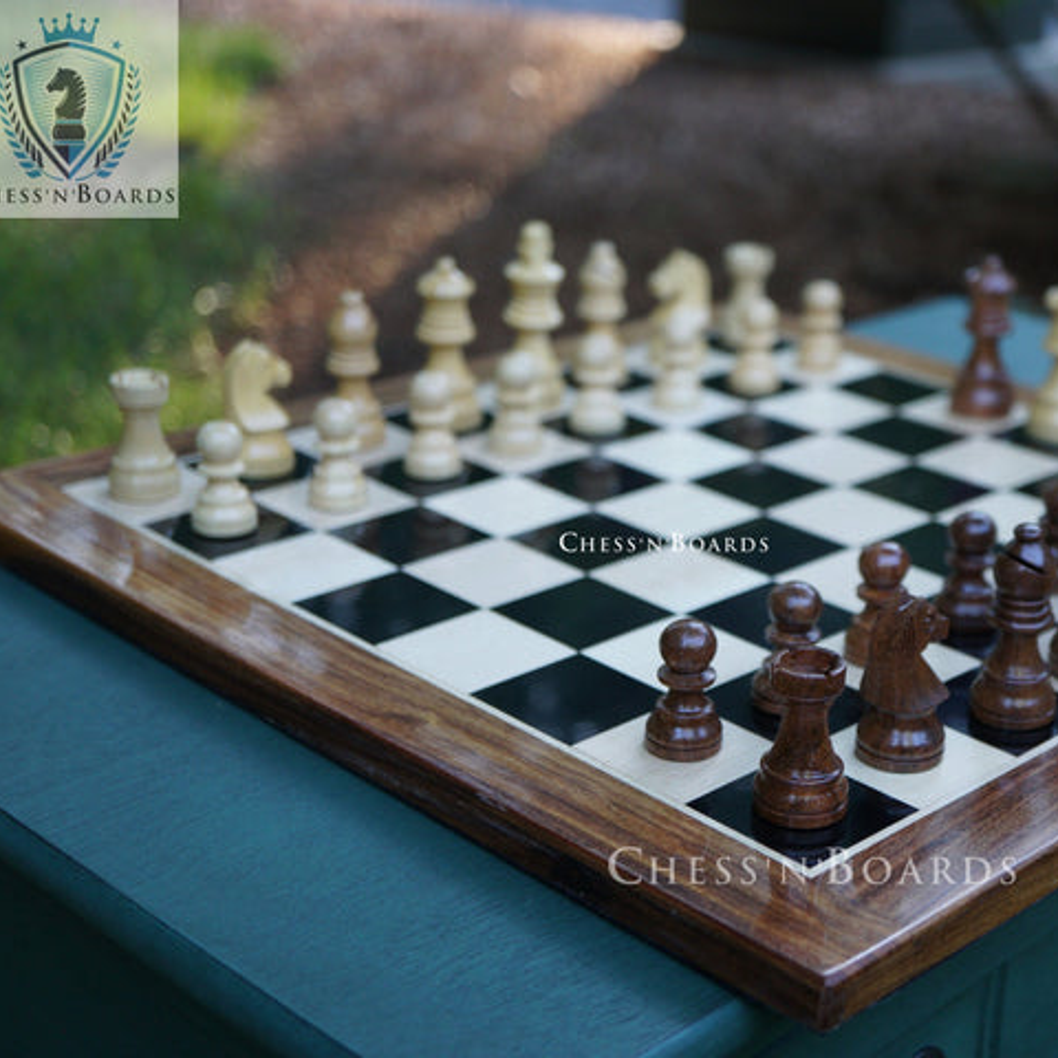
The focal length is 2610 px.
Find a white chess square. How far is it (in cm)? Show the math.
Pixel: (675, 772)
Opposite edges: (576, 748), (757, 763)
Apparent size = sqrt((757 - 576)^2 + (763 - 748)^2) = 182 px
True size: about 6.0 cm
Depth = focal length * true size / apparent size = 2610 * 6.0 / 182 = 86.0 cm
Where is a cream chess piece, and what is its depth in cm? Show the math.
Pixel: (450, 338)
Opposite edges: (439, 258), (463, 433)
Apparent size = sqrt((463 - 439)^2 + (433 - 258)^2) = 177 px
True size: about 7.7 cm
Depth = focal length * true size / apparent size = 2610 * 7.7 / 177 = 113.5 cm
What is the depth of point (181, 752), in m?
0.893
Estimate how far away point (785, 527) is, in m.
1.052
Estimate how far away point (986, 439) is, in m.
1.158
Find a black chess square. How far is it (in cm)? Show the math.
Pixel: (805, 843)
Opposite edges: (688, 805), (911, 814)
Apparent size = sqrt((911 - 688)^2 + (814 - 805)^2) = 223 px
True size: about 7.2 cm
Depth = focal length * true size / apparent size = 2610 * 7.2 / 223 = 84.3 cm
